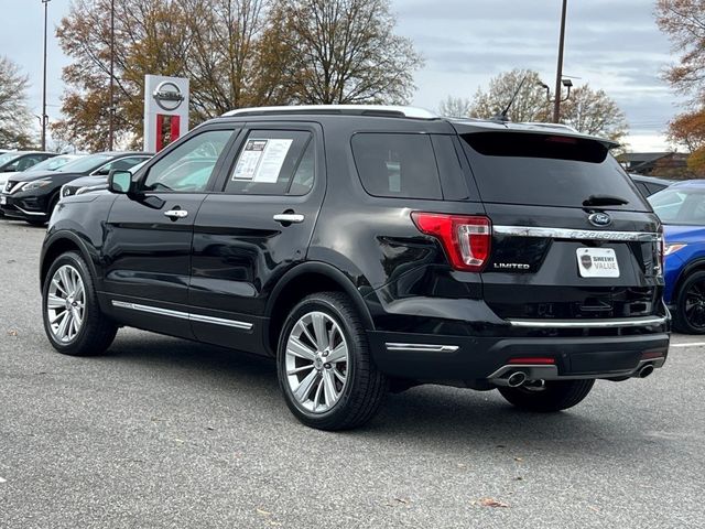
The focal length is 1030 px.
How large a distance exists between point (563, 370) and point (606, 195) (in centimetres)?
107

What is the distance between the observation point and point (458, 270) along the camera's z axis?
16.9 ft

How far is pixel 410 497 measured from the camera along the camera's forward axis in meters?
4.56

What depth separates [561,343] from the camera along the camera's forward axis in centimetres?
517

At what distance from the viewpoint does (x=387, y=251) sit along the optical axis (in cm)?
536

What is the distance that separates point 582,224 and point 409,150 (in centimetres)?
100

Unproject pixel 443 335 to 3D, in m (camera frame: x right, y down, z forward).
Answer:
(0.46, 0.36, 5.16)

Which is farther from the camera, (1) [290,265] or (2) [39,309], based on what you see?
(2) [39,309]

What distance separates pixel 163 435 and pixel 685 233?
24.0ft

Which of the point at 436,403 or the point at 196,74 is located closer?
the point at 436,403

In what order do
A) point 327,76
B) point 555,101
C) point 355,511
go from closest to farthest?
point 355,511 < point 555,101 < point 327,76

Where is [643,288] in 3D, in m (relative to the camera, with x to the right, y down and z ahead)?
(1.58, 0.13, 5.59)

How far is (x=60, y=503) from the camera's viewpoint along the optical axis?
4.24 meters

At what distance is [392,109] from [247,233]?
1.13m

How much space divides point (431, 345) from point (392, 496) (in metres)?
0.91

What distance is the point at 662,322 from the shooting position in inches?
223

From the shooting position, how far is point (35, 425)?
5.44m

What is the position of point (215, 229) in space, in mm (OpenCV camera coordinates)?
(-844, -214, 6324)

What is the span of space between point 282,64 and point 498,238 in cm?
4775

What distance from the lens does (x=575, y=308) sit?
5.25 meters

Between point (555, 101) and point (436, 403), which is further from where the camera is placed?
point (555, 101)

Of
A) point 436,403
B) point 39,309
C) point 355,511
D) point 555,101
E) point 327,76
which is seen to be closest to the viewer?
point 355,511

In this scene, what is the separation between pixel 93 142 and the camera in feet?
195
